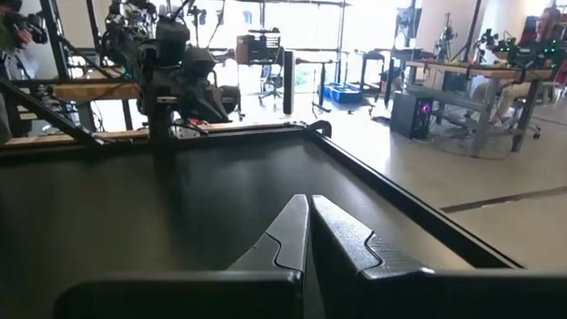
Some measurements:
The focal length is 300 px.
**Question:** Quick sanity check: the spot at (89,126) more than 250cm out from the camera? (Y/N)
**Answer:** N

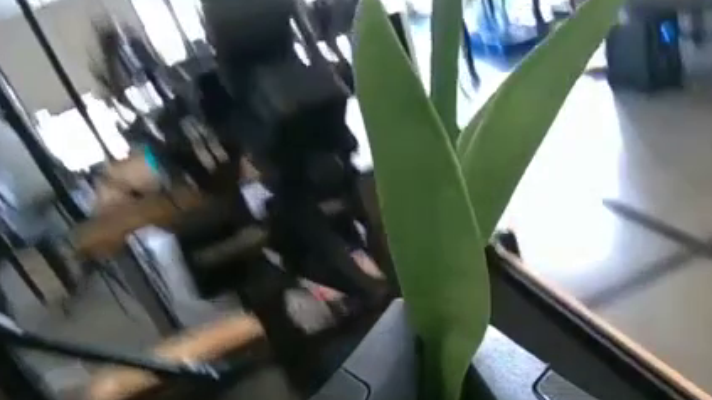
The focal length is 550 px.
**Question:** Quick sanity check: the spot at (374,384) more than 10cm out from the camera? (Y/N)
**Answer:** N

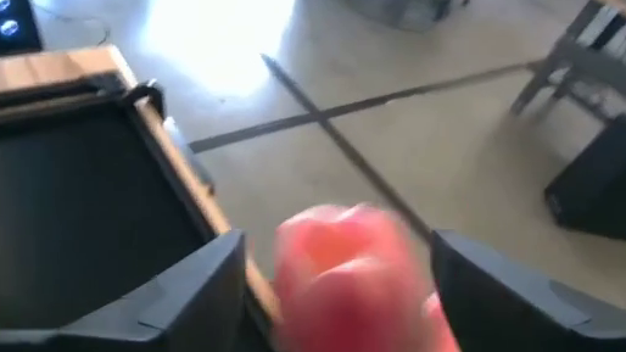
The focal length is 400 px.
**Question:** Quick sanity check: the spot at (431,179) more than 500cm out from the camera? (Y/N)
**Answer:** N

